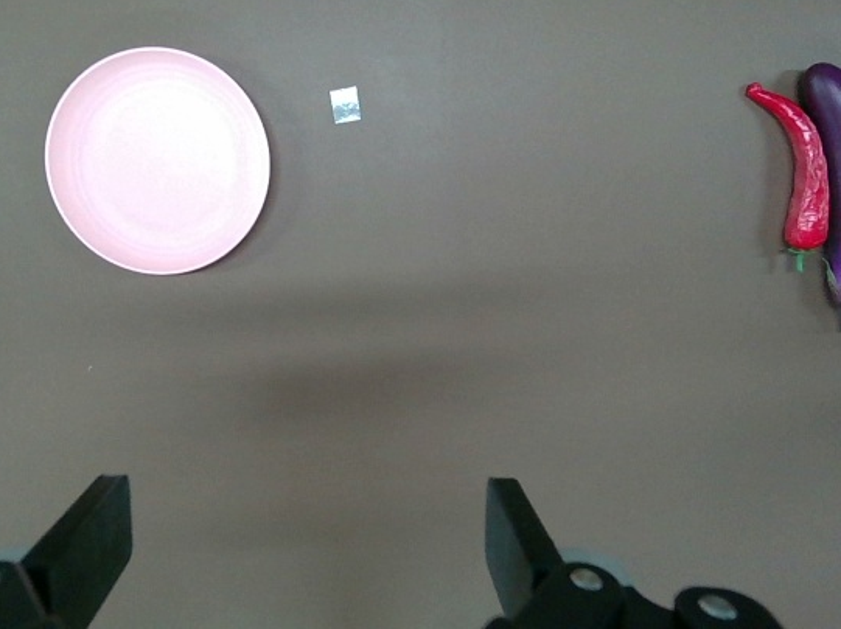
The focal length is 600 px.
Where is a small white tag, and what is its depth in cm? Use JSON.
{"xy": [345, 101], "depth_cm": 54.5}
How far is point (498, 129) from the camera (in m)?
0.549
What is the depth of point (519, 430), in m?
0.589
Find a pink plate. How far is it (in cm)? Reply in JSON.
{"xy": [159, 156], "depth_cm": 54.7}
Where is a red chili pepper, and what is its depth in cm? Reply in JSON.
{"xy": [804, 232], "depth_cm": 54.5}
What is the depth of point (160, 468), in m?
0.593
